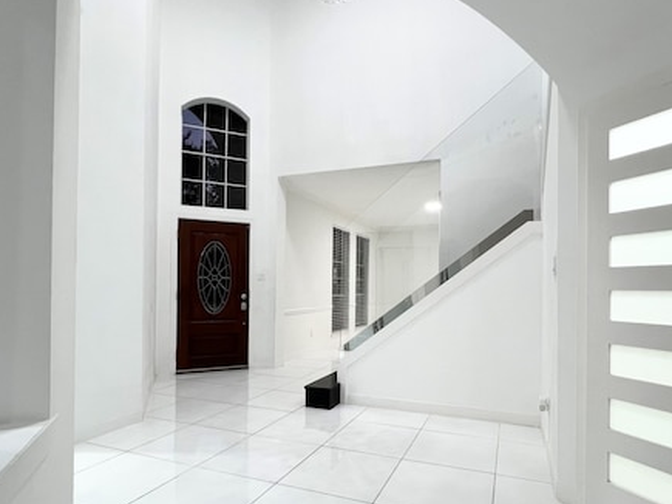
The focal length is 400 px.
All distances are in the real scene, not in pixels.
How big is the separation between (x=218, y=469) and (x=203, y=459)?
23 centimetres

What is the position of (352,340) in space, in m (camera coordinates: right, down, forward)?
(0.22, 1.05, 4.53)

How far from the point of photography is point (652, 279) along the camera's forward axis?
182 centimetres

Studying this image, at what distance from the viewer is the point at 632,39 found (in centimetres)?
192

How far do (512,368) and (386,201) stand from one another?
2.48 metres

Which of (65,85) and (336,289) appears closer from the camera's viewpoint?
(65,85)

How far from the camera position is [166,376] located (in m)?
5.94

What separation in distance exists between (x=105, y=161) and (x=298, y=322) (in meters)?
4.53

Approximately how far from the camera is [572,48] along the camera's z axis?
82.0 inches

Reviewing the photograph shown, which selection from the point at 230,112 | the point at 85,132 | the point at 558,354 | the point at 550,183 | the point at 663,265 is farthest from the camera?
the point at 230,112

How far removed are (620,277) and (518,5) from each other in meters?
1.43

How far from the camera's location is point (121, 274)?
385cm

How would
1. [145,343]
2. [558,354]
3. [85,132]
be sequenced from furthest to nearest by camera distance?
1. [145,343]
2. [85,132]
3. [558,354]

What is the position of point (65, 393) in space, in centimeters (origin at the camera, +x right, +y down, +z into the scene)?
(-90, 49, 139)

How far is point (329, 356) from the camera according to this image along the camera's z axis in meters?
7.61

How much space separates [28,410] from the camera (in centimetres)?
120

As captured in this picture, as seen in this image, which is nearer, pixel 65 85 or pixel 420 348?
pixel 65 85

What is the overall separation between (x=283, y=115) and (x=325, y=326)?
13.4 ft

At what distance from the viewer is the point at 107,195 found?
3.75 metres

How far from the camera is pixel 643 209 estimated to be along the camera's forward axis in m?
1.89

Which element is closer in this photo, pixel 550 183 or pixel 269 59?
pixel 550 183

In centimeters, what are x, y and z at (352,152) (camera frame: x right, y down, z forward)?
(31, -152, 648)

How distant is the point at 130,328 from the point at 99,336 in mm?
294
